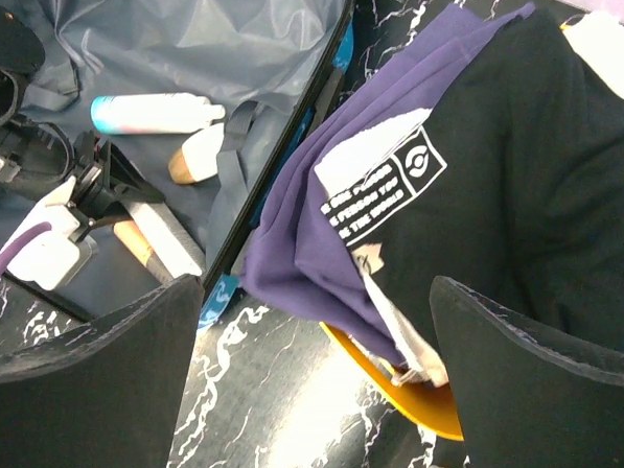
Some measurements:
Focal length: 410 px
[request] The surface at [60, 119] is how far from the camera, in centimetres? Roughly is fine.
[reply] It's 52 centimetres away.
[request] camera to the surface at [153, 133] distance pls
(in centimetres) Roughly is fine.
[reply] 48 centimetres.
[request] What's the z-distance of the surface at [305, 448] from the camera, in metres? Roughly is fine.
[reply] It's about 0.41 metres away.
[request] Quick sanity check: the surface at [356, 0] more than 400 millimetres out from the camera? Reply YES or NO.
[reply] YES
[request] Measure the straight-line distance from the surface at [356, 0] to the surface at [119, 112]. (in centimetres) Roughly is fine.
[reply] My estimate is 31 centimetres.
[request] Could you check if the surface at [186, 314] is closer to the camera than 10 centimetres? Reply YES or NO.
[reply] NO
